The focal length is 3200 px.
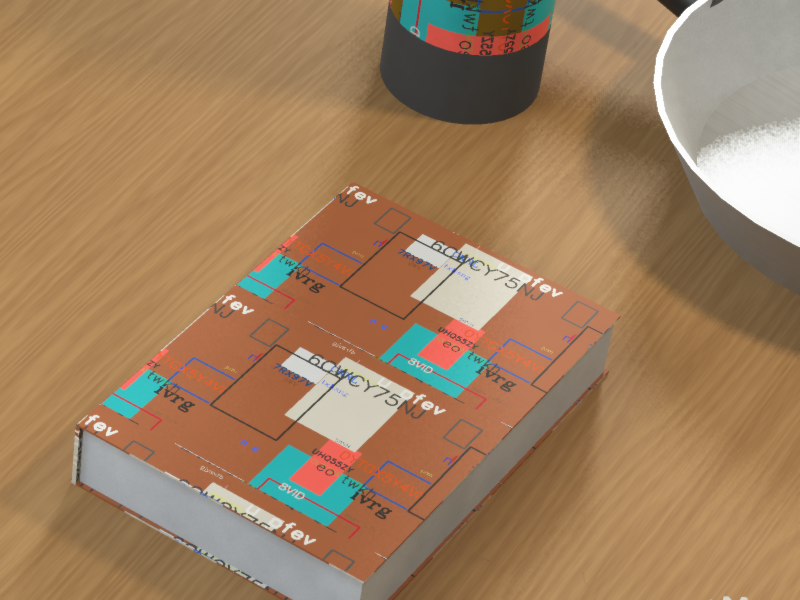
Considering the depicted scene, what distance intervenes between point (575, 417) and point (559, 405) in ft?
0.05

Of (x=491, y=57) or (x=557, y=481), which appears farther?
(x=491, y=57)

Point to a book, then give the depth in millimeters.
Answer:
[345,403], 1278 millimeters

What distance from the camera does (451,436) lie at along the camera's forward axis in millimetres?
1271

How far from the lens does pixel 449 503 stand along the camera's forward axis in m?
1.26

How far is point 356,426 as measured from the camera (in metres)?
1.27

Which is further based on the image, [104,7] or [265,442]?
[104,7]

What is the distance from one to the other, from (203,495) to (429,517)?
88 mm

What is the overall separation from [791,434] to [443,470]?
0.564 ft

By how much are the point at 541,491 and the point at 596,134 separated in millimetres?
243

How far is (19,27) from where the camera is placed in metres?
1.49

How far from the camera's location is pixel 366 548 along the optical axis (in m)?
1.22

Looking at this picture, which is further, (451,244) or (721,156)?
(721,156)

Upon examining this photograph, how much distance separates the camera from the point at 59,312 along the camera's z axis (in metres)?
1.35

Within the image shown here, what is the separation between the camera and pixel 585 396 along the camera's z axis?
1346 millimetres

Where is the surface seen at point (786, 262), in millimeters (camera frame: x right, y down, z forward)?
(168, -16, 1390)

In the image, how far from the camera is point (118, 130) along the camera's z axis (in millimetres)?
1445

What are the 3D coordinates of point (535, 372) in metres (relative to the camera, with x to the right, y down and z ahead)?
(0.055, 0.030, 1.305)
